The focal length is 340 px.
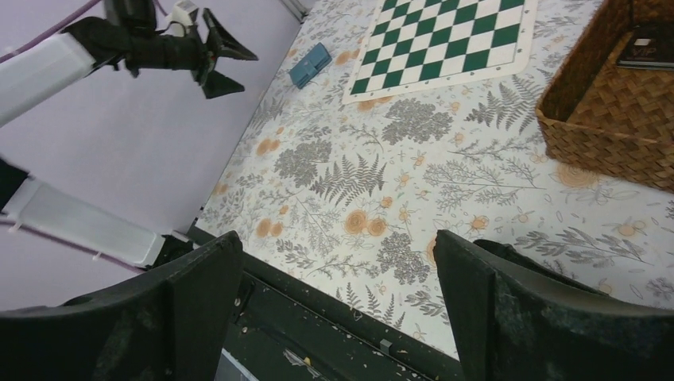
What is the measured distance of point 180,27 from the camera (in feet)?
2.058

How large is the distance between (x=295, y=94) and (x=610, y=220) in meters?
0.652

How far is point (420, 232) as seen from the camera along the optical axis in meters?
0.448

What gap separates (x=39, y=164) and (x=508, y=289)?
2.833ft

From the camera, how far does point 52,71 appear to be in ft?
1.475

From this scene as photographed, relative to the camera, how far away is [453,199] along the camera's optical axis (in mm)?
440

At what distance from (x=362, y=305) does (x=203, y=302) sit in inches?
14.66

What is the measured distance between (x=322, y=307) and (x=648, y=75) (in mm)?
478

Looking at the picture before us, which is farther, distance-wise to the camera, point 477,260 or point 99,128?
point 99,128

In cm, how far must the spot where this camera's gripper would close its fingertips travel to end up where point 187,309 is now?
7.0

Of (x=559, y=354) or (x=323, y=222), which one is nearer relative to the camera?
(x=559, y=354)

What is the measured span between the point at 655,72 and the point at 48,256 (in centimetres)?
102.5

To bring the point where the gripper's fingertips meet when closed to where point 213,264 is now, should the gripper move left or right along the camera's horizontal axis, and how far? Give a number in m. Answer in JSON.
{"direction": "left", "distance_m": 0.041}

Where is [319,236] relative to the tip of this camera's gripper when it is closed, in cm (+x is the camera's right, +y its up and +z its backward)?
(-3.2, -4.9, -40.7)

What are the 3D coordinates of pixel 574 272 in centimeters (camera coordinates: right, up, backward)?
(22.6, -7.6, -32.9)

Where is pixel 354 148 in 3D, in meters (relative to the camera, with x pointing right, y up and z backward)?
(0.024, 0.081, -0.597)

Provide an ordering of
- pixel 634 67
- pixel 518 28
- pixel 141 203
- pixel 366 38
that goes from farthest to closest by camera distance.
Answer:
pixel 141 203 → pixel 366 38 → pixel 518 28 → pixel 634 67

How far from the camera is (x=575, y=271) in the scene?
32.9 cm

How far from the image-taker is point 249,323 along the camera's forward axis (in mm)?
562

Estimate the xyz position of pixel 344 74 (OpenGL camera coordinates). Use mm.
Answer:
(9, 252, -717)

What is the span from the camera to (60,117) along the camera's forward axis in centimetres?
67.9

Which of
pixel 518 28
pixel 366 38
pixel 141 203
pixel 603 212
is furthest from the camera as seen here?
pixel 141 203

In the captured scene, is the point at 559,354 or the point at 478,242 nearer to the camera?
the point at 559,354

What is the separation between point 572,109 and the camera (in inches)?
15.35

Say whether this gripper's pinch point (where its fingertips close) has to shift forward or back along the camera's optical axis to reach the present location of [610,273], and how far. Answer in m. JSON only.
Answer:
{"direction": "forward", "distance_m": 0.163}

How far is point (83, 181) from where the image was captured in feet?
2.373

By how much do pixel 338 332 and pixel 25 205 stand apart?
42.7 cm
